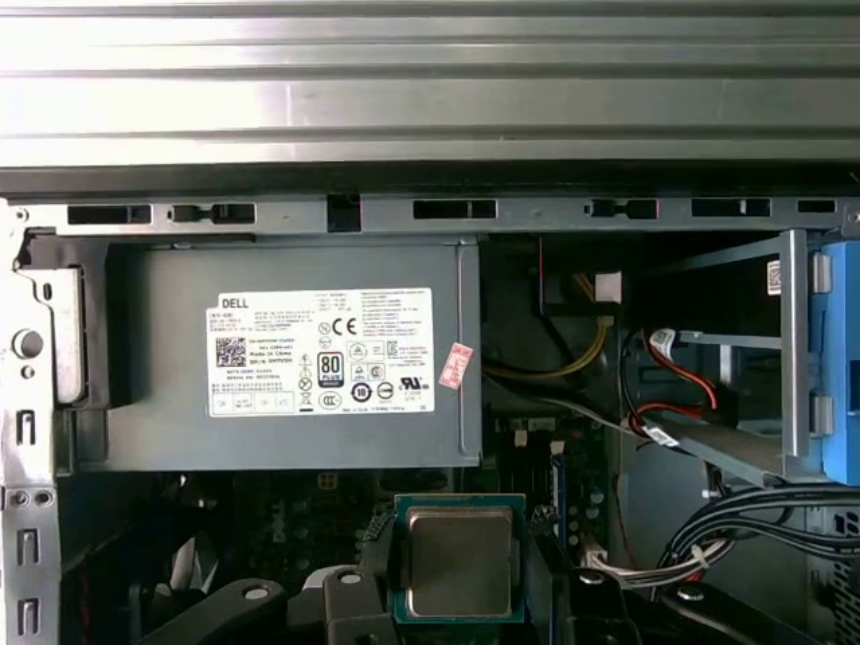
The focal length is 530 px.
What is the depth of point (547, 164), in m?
0.171
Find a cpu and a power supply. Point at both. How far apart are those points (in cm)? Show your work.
Cpu: pixel (458, 561), depth ≈ 15.0 cm
Power supply: pixel (296, 350), depth ≈ 18.2 cm
Gap in the image plane ≈ 7.9 cm
Depth gap = 18.2 - 15.0 = 3.2 cm
Distance = √(gap in the image plane² + depth gap²) = √(7.9² + 3.2²) = 8.5 cm
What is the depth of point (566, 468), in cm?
32.5
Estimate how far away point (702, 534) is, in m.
0.276
